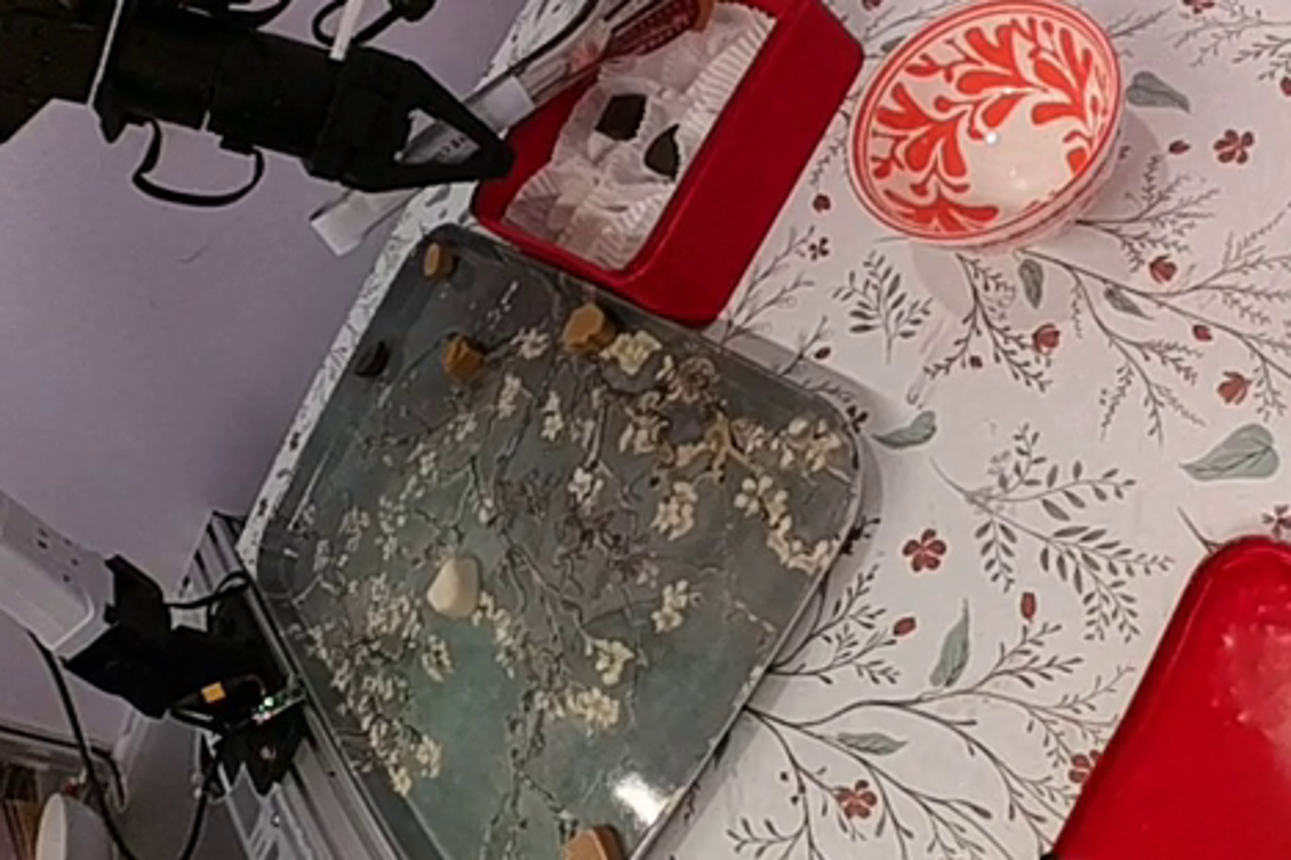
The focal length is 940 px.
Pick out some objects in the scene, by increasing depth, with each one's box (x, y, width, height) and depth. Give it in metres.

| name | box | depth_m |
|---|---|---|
| small brown wooden piece | [563, 303, 55, 50] | 0.495 |
| small brown wooden piece | [441, 336, 45, 47] | 0.575 |

